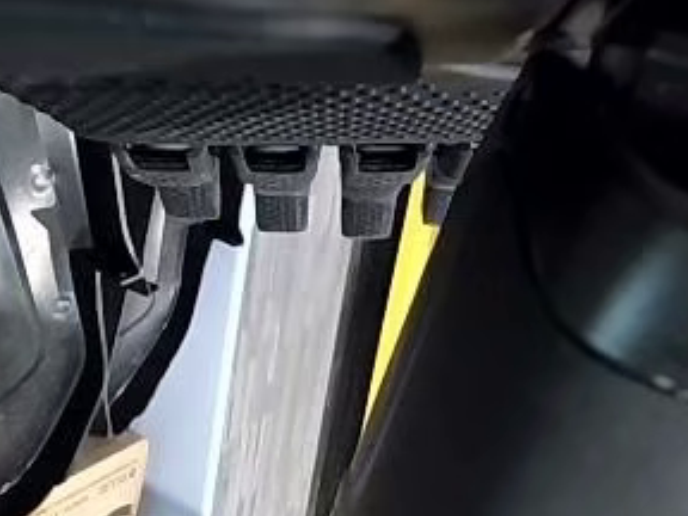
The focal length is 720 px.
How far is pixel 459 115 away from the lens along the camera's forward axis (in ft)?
0.318

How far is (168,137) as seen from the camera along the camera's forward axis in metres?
0.111

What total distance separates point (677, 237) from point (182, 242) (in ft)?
1.561

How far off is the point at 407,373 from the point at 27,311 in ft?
1.201

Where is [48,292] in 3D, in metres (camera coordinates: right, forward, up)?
(-0.163, 0.396, -0.020)

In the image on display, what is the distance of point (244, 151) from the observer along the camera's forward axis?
0.476ft

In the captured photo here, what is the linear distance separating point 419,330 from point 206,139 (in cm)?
5.8

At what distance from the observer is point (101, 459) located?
1.638ft

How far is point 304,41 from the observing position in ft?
0.186

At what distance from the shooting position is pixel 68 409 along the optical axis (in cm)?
43.5

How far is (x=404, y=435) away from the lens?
70 mm

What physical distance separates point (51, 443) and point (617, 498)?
1.418ft

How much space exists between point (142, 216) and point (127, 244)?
0.062 ft

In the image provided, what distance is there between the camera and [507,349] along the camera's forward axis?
60 mm

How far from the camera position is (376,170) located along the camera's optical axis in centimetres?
14.5

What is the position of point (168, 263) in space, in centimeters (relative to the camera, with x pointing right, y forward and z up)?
(-11.9, 49.1, -0.6)

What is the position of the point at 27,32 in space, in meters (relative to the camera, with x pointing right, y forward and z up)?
(-0.025, 0.057, 0.017)

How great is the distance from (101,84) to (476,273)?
0.048 meters
